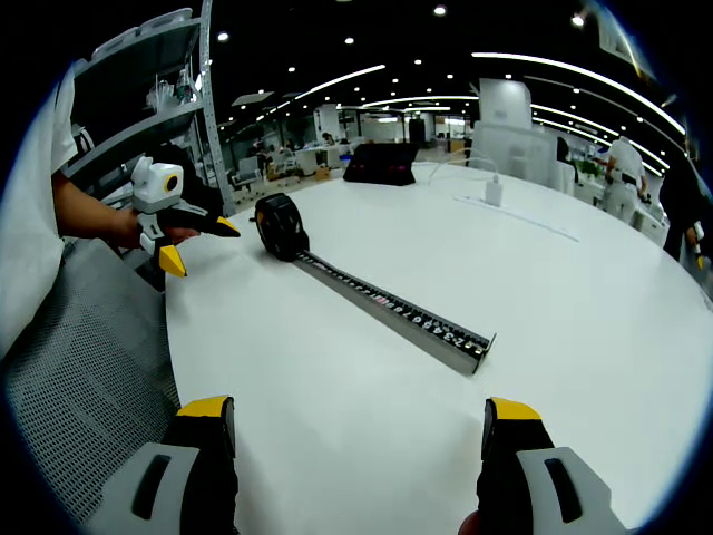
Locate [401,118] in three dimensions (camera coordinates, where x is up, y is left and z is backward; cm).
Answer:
(418.9, -105.6, -489.6)

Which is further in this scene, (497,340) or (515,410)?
(497,340)

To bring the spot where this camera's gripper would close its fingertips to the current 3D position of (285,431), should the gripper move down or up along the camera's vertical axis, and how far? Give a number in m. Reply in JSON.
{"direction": "down", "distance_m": 0.031}

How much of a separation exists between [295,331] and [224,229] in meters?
0.217

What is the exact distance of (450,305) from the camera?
0.674ft

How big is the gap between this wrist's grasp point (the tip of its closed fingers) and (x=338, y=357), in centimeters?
5.2

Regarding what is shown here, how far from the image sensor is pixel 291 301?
0.238 meters

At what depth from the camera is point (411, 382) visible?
14.6 centimetres

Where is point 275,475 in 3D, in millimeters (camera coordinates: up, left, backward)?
(-109, 48, -95)

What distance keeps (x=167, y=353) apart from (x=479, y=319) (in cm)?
33.1

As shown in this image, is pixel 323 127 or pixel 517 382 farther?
pixel 323 127

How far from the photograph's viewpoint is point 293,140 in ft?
16.840

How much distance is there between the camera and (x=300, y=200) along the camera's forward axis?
0.614 m

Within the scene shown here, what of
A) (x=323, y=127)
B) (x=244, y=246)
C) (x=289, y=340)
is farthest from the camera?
(x=323, y=127)

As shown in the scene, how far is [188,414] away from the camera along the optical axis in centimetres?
7.7

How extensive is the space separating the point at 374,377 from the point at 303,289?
13.6cm

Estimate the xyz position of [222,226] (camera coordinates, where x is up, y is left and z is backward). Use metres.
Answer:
(0.084, 0.205, -0.302)

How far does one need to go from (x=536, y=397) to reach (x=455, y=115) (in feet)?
20.568

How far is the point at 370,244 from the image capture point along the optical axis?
0.326 meters

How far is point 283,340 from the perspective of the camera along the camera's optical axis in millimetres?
193

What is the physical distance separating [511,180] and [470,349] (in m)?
0.857

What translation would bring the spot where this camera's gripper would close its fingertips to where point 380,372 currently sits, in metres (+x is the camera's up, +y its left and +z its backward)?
(-0.001, -0.010, -0.031)

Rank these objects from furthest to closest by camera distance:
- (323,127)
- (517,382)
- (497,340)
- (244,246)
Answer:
1. (323,127)
2. (244,246)
3. (497,340)
4. (517,382)

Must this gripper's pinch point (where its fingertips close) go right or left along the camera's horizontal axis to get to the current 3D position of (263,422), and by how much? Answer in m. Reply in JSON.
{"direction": "left", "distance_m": 0.067}

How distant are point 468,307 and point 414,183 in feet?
1.763

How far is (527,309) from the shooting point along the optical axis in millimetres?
184
